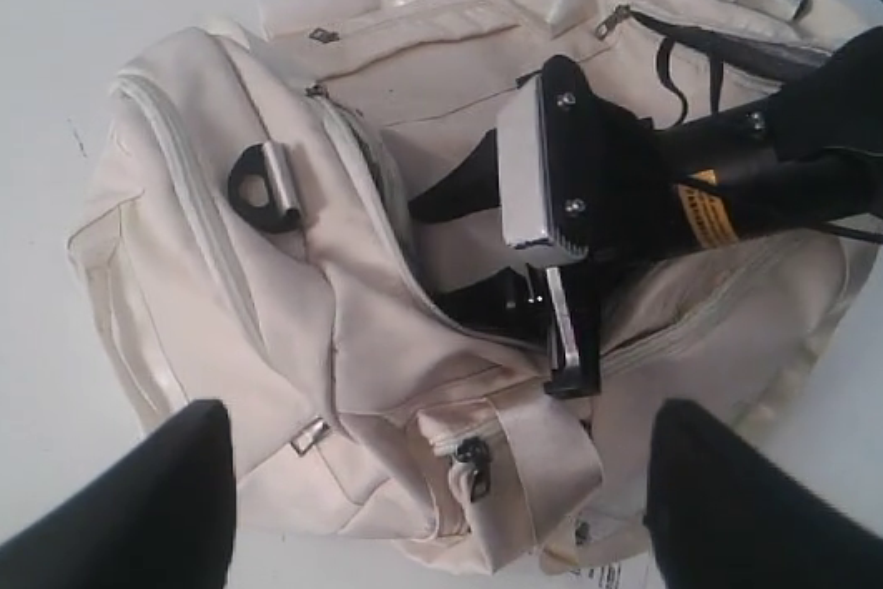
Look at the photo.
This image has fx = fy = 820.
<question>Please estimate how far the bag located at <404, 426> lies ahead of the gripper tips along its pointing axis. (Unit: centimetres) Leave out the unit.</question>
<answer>20.7</answer>
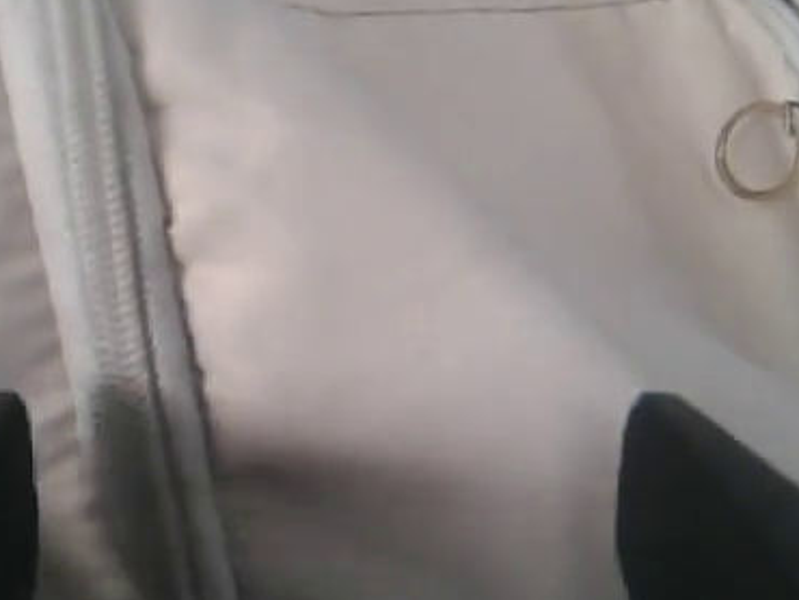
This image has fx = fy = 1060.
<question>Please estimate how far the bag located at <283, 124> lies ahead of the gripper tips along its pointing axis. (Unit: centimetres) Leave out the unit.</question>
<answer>3.4</answer>
